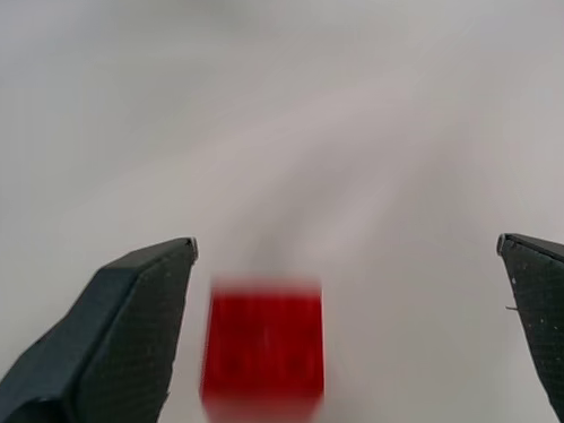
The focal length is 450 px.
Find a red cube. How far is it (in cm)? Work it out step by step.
Pixel: (263, 345)
Opposite edges: (205, 354), (322, 354)
Span in the image = 322 - 205 = 117 px
Physical span ~ 2.9 cm
Depth = focal length * physical span / span in the image = 450 * 2.9 / 117 = 11.2 cm
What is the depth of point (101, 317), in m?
0.064
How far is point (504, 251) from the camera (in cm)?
10.3
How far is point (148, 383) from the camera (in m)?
0.074
